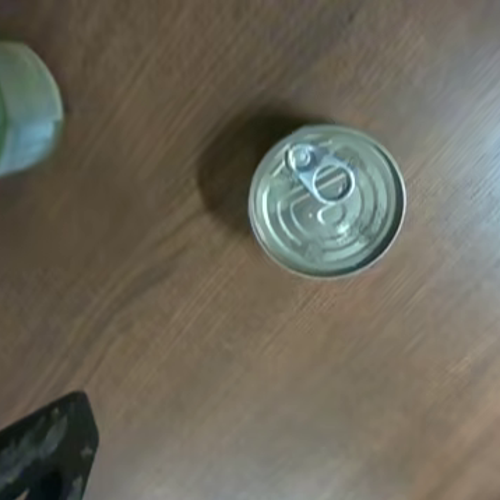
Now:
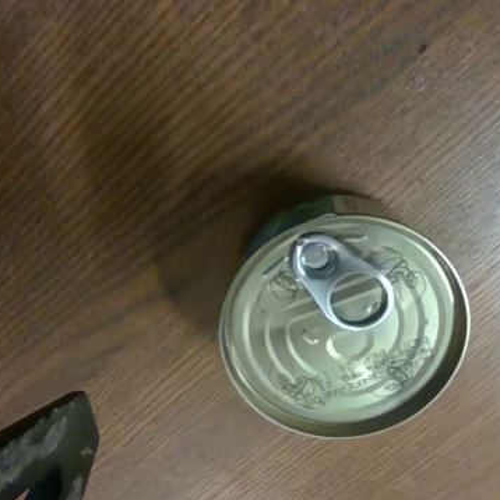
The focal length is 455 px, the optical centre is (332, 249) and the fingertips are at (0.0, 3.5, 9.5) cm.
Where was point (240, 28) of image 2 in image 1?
[234, 24]
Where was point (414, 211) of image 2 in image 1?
[365, 128]
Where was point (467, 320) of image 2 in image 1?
[402, 186]
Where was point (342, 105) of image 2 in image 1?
[306, 65]
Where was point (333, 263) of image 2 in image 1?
[313, 160]
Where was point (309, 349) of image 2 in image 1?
[307, 222]
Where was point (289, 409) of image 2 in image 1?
[299, 263]
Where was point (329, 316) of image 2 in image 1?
[316, 195]
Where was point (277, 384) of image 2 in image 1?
[289, 247]
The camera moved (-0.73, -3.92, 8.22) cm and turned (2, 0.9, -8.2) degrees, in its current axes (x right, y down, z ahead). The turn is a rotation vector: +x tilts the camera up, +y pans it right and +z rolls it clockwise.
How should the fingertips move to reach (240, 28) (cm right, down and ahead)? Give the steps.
Same point in image 1: (234, 24)
Lens distortion: small
Corrected for the turn = (234, 24) rotated by (-2, -0.9, 8.2) degrees = (260, 31)
Shift in x = 260 - 240 = 20 px
Pixels from centre = 260 - 332 = -72 px
Depth = (focal length * move right - pixels from centre * move ahead) / shift = (455 * (-0.73) - (-72) * 8.22) / 20 = (-332.15 - (-591.84)) / 20 = 259.69 / 20 = 13.0 cm
Right of the camera = (x - centre x) * depth / focal length = (240 - 332) * 13.0 / 455 = -2.6 cm
Down from the camera = (y - centre y) * depth / focal length = (28 - 249) * 13.0 / 455 = -6.3 cm
Offset = (right, down, depth) - fingertips = (-2.6, -6.3, 13.0) - (0.0, 3.5, 9.5) = (-2.6, -9.8, 3.5) cm
Is that point where the fingertips would close? no
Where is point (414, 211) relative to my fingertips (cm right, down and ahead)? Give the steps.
Same point in image 1: (365, 128)
Lens distortion: small
Corrected for the turn = (365, 128) rotated by (-2, -0.9, 8.2) degrees = (373, 150)
Shift in y = 150 - 211 = -61 px
Pixels from centre = 150 - 249 = -99 px
Depth = (focal length * move down - pixels from centre * move ahead) / shift = (455 * (-3.92) - (-99) * 8.22) / (-61) = (-1783.6 - (-813.78)) / (-61) = -969.82 / (-61) = 15.9 cm
Right of the camera = (x - centre x) * depth / focal length = (414 - 332) * 15.9 / 455 = 2.9 cm
Down from the camera = (y - centre y) * depth / focal length = (211 - 249) * 15.9 / 455 = -1.3 cm
Offset = (right, down, depth) - fingertips = (2.9, -1.3, 15.9) - (0.0, 3.5, 9.5) = (2.9, -4.8, 6.4) cm
Is that point where the fingertips would close? no
